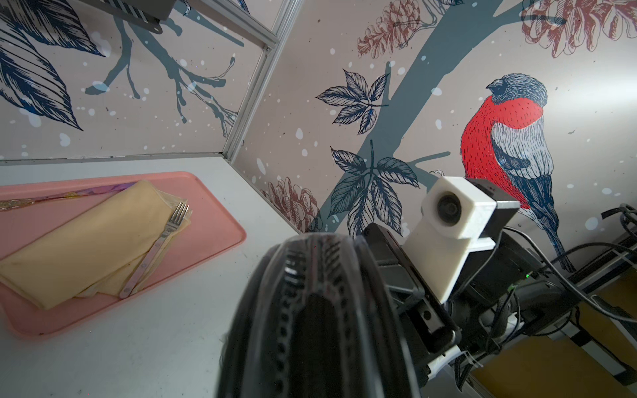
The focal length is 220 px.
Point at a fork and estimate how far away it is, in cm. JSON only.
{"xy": [180, 212], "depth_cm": 51.1}
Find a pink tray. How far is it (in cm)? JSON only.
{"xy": [215, 232], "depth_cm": 54.7}
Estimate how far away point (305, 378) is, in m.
0.061
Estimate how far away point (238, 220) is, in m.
0.629
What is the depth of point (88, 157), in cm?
53.2
